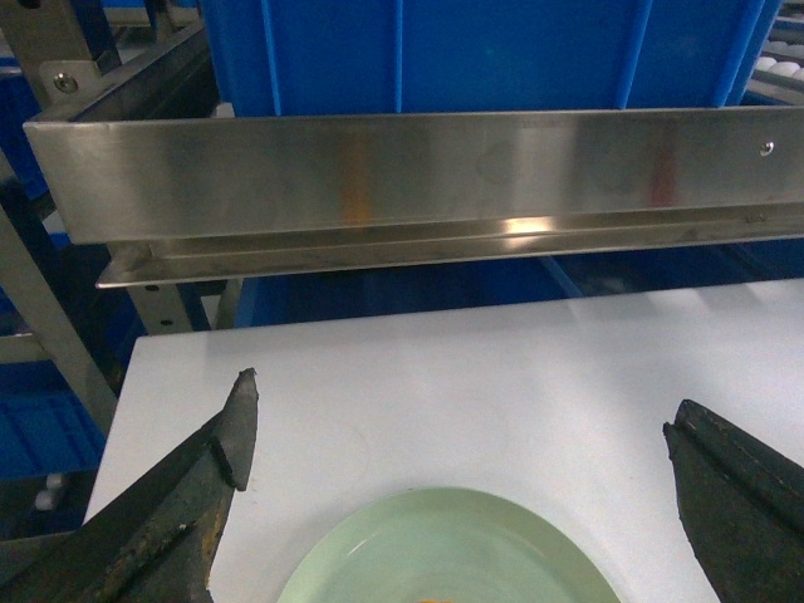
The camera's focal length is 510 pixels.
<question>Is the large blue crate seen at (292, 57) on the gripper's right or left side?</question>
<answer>left</answer>
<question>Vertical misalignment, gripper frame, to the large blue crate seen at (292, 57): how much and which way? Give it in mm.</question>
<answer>up 50</answer>
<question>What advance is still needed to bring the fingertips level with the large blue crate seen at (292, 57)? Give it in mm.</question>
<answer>232</answer>
